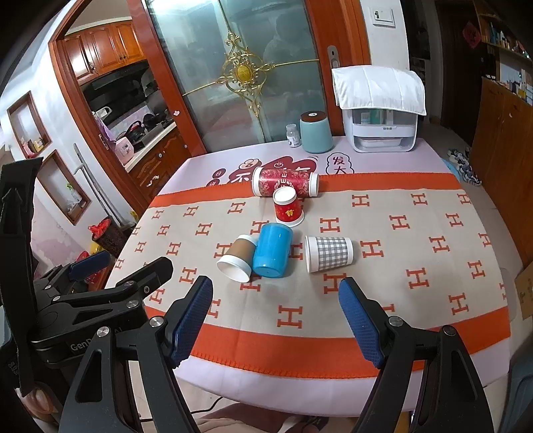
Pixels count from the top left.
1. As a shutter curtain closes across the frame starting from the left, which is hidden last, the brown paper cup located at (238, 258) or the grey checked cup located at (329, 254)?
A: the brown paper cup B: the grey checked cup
B
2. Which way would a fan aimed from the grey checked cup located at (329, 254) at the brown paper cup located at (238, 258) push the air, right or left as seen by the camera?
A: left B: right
A
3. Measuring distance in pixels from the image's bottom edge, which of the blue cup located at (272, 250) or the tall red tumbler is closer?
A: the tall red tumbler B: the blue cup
B
